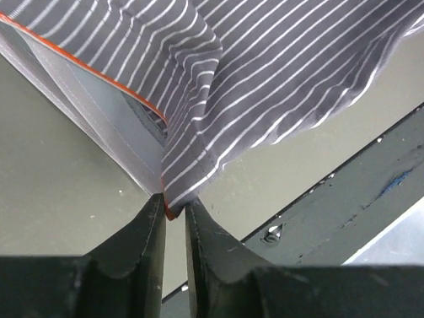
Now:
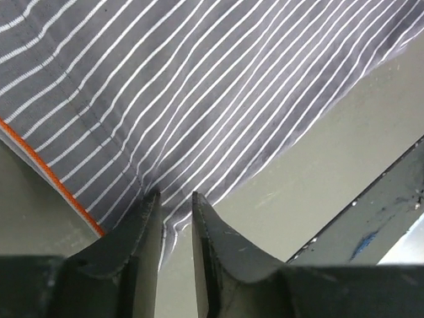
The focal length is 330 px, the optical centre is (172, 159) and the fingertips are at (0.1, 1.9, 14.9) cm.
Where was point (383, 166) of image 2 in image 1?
[420, 101]
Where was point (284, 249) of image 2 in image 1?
[302, 179]
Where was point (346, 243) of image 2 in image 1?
[371, 180]
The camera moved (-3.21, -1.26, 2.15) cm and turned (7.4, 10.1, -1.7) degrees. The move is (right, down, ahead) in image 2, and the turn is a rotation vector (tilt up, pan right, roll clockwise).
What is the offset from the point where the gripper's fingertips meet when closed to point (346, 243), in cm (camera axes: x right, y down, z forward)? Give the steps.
Same point in image 1: (371, 180)
Lens distortion: small
Without the rotation = (371, 180) rotated by (-7.4, -10.1, 1.7) degrees = (300, 225)
Parallax in x = 300 - 346 = -46 px
Pixels from centre = 300 - 172 = 128 px
Depth = (focal length · move right - pixels from centre · move ahead) / parallax = (330 · (-3.21) - 128 · 2.15) / (-46) = (-1059.3 - 275.2) / (-46) = -1334.5 / (-46) = 29.0 cm
Right of the camera ≈ 15.4 cm
Down from the camera ≈ 7.5 cm
Offset = (right, down, depth) - fingertips = (15.4, 7.5, 29.0) - (0.1, 1.9, 14.9) = (15.3, 5.6, 14.1) cm
If I closed now, would that point be between the fingertips? no
